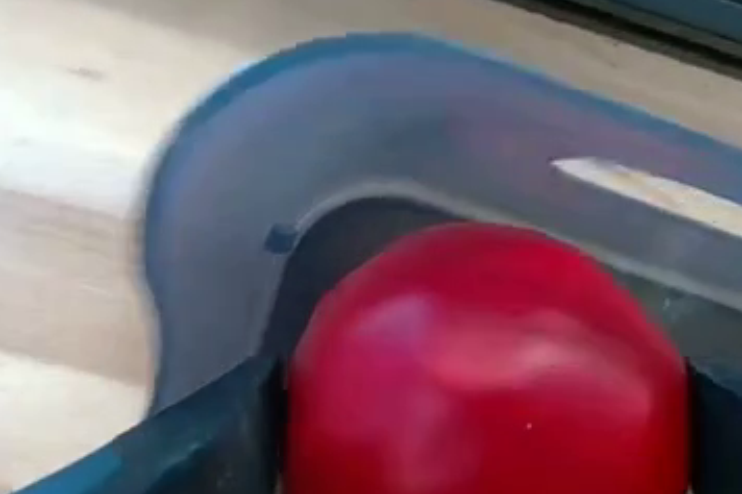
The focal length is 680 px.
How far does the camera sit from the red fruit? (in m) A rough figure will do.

0.09 m

